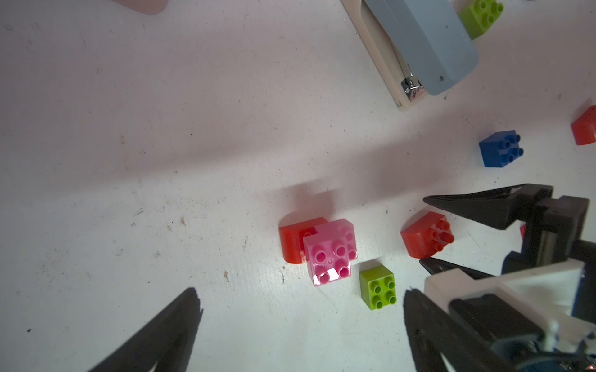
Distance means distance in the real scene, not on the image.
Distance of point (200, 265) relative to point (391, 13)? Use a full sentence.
A straight line from point (391, 13) to point (200, 265) would be 26.4 cm long.

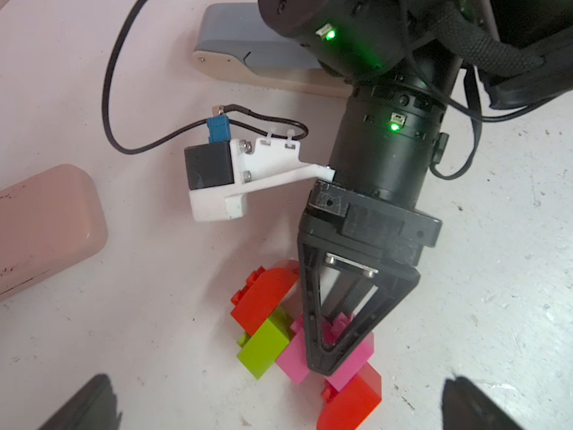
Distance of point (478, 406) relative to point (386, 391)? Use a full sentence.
A straight line from point (386, 391) to point (478, 406) would be 19.1 cm long.

